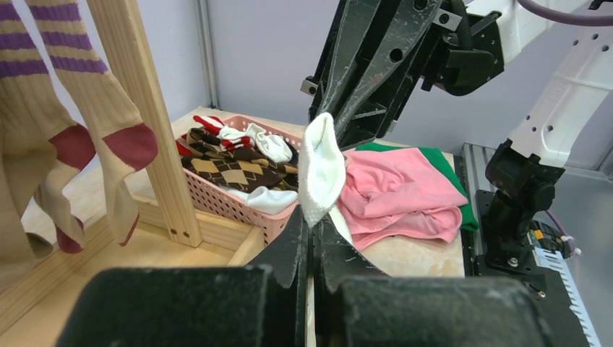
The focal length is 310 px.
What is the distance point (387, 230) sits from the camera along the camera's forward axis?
0.505 m

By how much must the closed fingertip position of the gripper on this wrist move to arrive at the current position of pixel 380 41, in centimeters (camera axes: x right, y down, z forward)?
(4.1, -9.8, 3.7)

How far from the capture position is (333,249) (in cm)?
9.4

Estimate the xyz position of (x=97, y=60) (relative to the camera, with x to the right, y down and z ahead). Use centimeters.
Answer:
(-17.7, -9.4, 25.5)

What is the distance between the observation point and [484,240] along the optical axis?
49.4cm

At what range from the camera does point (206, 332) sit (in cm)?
3.0

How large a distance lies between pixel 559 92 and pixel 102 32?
53.4 centimetres

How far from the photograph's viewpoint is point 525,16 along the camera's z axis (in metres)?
0.290

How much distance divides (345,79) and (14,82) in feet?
0.926

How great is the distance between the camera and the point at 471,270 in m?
0.464

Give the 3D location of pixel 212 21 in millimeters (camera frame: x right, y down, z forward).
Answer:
(-268, -413, 842)

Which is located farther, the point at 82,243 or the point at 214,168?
the point at 214,168

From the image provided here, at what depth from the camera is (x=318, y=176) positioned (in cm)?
13.3

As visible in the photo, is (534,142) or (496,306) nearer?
(496,306)

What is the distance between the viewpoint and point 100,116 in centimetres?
28.5

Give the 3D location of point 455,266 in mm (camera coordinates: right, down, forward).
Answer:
(213, 138, 461)

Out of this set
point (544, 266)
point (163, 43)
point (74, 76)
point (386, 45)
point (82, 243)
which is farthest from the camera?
point (163, 43)

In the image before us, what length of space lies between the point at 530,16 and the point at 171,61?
0.759 m

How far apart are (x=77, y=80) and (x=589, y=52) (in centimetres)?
54.2

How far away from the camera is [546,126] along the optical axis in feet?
1.332

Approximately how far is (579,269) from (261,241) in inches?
18.79

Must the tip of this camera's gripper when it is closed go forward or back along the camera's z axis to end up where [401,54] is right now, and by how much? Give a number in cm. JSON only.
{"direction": "forward", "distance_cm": 3.4}

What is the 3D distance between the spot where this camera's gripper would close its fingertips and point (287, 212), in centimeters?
27.4

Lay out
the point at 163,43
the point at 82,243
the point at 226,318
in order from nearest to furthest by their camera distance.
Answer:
the point at 226,318 → the point at 82,243 → the point at 163,43

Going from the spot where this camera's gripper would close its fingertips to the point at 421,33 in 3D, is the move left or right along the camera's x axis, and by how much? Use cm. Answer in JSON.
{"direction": "right", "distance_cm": 6.4}

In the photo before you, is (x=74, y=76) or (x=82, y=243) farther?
(x=82, y=243)

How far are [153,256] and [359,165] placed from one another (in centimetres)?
37.7
